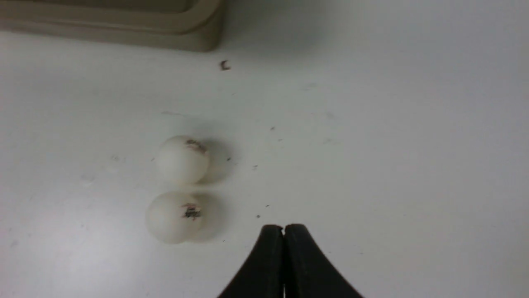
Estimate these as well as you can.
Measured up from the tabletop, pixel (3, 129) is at 0 cm.
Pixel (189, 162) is 3 cm above the tabletop.
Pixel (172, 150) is 4 cm above the tabletop.
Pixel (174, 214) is 4 cm above the tabletop.
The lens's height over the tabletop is 30 cm.
